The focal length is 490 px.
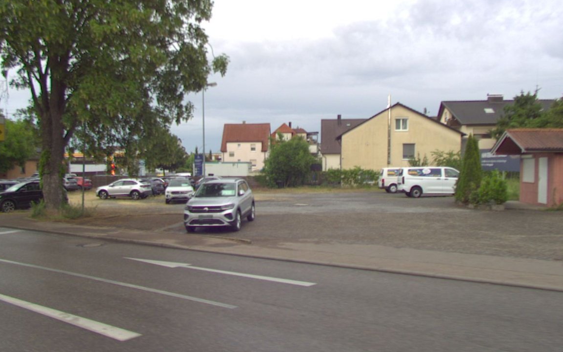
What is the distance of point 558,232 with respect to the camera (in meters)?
13.7

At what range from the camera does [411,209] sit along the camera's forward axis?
2172 centimetres

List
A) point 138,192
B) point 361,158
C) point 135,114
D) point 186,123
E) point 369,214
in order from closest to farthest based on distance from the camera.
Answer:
point 135,114
point 369,214
point 186,123
point 138,192
point 361,158

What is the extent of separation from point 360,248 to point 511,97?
195ft

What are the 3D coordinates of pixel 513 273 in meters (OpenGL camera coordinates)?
(3.60, -1.48, -7.77)

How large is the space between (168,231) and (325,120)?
60831mm

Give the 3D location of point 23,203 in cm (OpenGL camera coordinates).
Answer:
(-1308, -135, -2391)

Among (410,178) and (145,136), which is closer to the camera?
(145,136)

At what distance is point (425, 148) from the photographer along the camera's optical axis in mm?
49878

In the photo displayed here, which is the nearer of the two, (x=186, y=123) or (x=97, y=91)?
(x=97, y=91)

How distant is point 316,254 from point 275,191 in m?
37.2

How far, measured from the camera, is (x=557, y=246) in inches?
448

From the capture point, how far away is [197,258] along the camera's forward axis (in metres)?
10.1

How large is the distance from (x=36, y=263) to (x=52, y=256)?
1307 millimetres

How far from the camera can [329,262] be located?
9.16 m

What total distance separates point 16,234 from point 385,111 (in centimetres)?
4013

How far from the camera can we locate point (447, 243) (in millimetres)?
12335

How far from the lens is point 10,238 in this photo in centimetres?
1433

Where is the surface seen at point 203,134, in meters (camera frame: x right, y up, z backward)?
(-5.64, 2.92, -34.59)

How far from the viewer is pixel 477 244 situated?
39.0 feet

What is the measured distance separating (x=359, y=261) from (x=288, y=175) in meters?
39.8

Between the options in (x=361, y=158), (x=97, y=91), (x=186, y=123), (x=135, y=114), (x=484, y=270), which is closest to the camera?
(x=484, y=270)

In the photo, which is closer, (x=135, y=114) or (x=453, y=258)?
(x=453, y=258)
